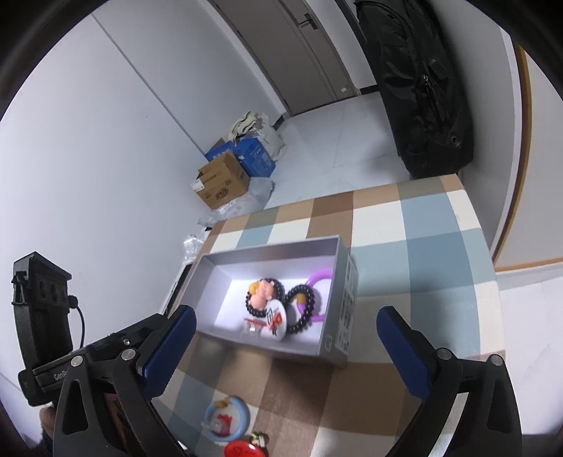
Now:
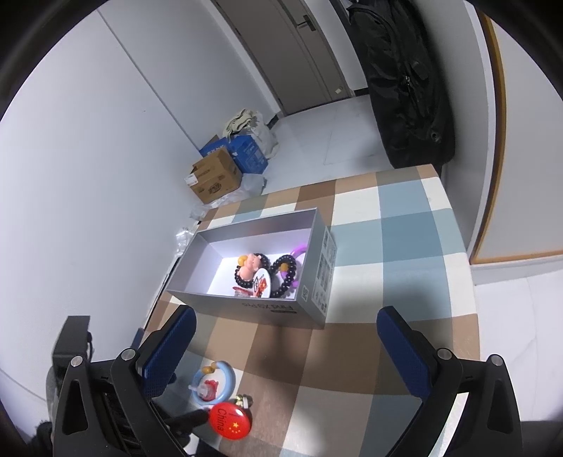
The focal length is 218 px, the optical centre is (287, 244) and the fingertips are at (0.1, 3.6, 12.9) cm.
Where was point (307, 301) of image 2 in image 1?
[331, 350]
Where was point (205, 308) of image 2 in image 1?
[214, 339]
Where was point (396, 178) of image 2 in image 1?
[419, 190]
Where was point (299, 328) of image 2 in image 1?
[318, 366]
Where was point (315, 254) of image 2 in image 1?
[339, 293]
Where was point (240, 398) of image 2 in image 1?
[256, 436]
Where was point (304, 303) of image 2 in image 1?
[327, 353]
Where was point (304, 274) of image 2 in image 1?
[327, 318]
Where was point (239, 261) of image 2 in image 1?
[250, 288]
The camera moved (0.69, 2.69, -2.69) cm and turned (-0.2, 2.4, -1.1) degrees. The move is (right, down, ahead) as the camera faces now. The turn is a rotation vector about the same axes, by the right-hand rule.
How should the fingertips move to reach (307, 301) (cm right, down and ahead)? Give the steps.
Match in image 1: (331, 350)
Lens distortion: too large to triangulate
Estimated depth ≈ 15.9 cm
Right of the camera = (x - centre x) × depth / focal length = (307 - 287) × 15.9 / 218 = 1.5 cm
Down from the camera = (y - centre y) × depth / focal length = (301 - 244) × 15.9 / 218 = 4.2 cm
From the fingertips = (right, down, depth) - fingertips = (1.5, 4.2, 15.9) - (0.1, 3.6, 12.9) = (1.4, 0.6, 3.0) cm
Between the fingers? no
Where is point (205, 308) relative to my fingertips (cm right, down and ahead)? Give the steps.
Match in image 1: (214, 339)
Lens distortion: too large to triangulate
Estimated depth ≈ 22.9 cm
Right of the camera ≈ -9.4 cm
Down from the camera ≈ 7.3 cm
From the fingertips = (right, down, depth) - fingertips = (-9.4, 7.3, 22.9) - (0.1, 3.6, 12.9) = (-9.5, 3.7, 10.0) cm
Between the fingers? no
